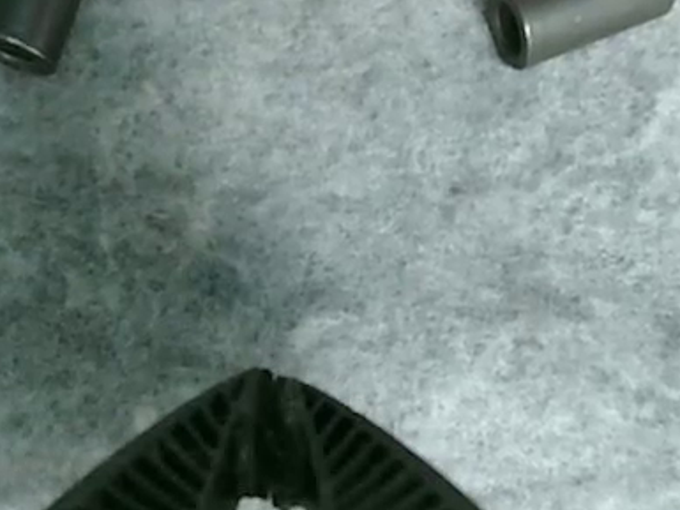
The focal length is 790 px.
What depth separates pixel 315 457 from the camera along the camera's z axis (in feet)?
0.353

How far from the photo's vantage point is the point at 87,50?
163 millimetres

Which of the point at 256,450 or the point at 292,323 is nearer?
the point at 256,450

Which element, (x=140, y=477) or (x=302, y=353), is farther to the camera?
(x=302, y=353)

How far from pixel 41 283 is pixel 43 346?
12 mm

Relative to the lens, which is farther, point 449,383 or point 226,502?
point 449,383

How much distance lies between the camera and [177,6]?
16.6cm

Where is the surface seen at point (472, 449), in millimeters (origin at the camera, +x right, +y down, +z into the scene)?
(25, 37, 152)

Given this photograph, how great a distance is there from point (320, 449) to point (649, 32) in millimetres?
119

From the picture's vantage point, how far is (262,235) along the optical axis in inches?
6.20

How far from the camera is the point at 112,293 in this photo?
0.502ft

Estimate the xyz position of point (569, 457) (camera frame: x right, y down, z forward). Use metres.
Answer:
(0.044, 0.039, 0.153)

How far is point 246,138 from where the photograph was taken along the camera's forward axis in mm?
161

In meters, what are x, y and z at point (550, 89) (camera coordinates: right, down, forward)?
(0.044, -0.035, 0.168)

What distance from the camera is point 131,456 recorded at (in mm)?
102

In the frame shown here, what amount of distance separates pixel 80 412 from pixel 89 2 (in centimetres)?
8.3

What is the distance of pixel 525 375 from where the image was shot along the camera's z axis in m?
0.155

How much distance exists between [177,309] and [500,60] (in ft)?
0.278

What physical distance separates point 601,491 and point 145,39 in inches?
5.00

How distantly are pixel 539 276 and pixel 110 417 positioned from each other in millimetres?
87

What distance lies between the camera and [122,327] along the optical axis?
0.499 feet
